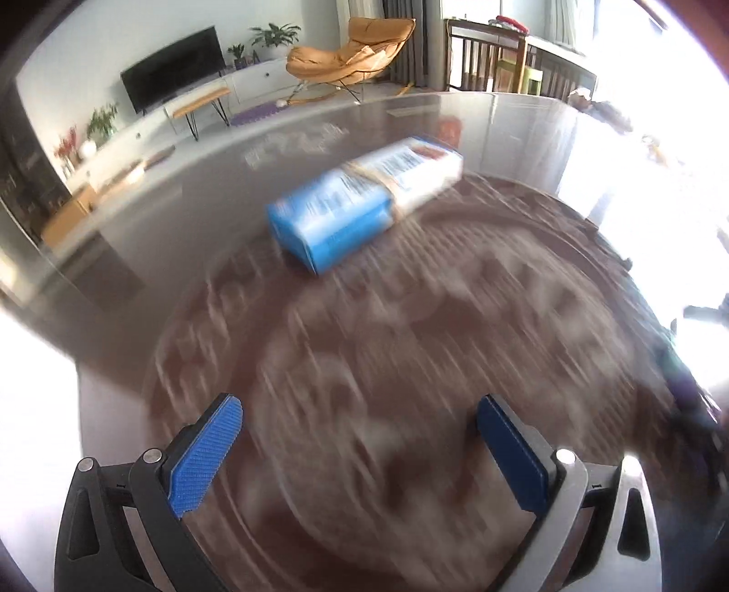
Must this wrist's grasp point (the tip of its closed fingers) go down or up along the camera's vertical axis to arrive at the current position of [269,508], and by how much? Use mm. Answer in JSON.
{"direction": "down", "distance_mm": 45}

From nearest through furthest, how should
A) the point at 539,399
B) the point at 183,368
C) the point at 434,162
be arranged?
the point at 539,399 → the point at 183,368 → the point at 434,162

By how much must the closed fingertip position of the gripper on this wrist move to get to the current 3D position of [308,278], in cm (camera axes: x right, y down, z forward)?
(-2.6, -5.5, 1.7)

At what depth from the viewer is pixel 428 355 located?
0.396 feet

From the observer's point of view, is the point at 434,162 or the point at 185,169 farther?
the point at 185,169

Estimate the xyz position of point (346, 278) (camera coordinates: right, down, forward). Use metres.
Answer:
(-0.006, -0.019, 0.145)

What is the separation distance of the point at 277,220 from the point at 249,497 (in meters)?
0.140

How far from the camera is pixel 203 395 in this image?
0.119 metres

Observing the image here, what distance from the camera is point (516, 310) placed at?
0.127 metres

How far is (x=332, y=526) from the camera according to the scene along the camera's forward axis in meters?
0.087

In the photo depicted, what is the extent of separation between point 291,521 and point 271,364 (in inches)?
2.82

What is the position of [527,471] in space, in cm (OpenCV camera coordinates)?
(5.2, 4.7, 6.4)

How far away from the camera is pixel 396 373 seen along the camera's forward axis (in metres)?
0.118

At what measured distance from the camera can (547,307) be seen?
4.98 inches

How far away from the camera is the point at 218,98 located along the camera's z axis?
1.585 m

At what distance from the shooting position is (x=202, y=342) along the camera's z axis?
13.4 centimetres

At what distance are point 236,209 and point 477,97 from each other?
409 mm

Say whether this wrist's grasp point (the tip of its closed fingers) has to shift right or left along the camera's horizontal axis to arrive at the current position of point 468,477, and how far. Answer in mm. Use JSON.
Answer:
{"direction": "right", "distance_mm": 45}

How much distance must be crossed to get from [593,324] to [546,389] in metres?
0.056

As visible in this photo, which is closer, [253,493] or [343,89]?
[253,493]

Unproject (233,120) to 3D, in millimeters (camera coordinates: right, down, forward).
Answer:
(-1010, -1591, 1715)

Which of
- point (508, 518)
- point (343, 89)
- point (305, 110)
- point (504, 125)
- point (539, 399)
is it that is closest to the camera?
point (508, 518)

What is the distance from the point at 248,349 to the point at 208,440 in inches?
2.22

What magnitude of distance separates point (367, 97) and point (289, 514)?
2269mm

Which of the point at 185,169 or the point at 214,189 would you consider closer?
the point at 214,189

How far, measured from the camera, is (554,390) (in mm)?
105

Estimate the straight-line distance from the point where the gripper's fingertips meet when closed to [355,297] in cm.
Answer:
4.5
